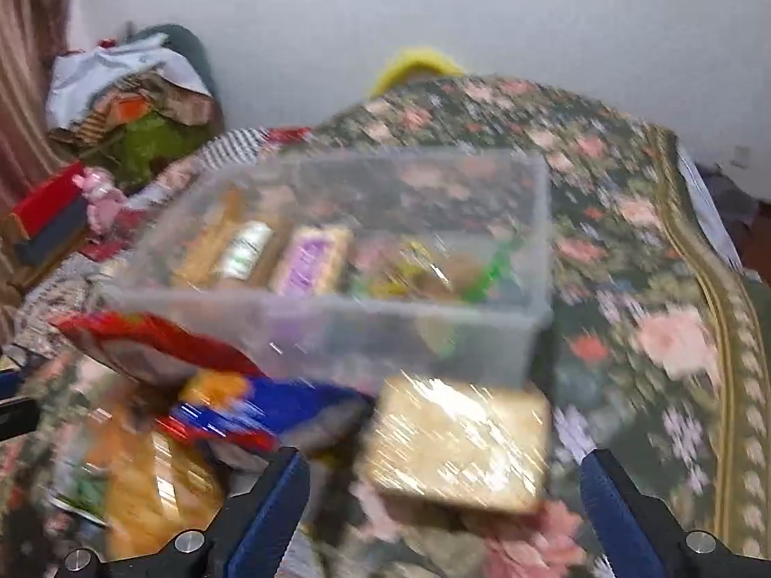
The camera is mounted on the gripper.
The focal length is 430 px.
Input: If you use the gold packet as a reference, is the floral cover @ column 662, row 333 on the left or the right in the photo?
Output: right
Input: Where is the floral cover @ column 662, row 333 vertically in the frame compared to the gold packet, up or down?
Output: up
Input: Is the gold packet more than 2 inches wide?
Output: yep
